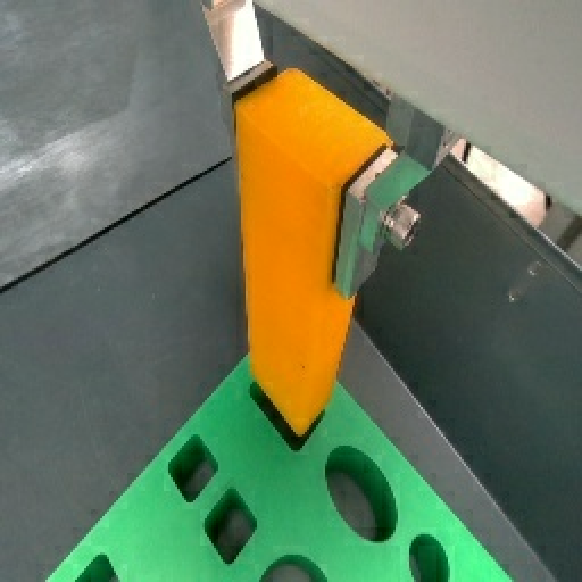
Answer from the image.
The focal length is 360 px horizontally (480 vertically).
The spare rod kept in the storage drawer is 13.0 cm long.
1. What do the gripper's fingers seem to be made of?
They seem to be made of metal.
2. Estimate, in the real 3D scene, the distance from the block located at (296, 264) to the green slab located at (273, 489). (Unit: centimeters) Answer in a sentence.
In the real scene, the block located at (296, 264) and the green slab located at (273, 489) are separated by 14.9 cm, point to point.
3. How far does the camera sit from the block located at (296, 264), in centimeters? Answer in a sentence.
The block located at (296, 264) sits 14.3 cm from the camera.
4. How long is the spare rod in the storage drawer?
13.0 cm
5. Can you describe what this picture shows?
A gripper holds an orange block upright at a slot in a green board with several cut-out holes, surrounded by dark grey surfaces.
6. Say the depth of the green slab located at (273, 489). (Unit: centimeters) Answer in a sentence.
The estimated depth of the green slab located at (273, 489) from the camera is 24.2 cm.
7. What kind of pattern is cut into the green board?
Diamond-shaped and rounded holes
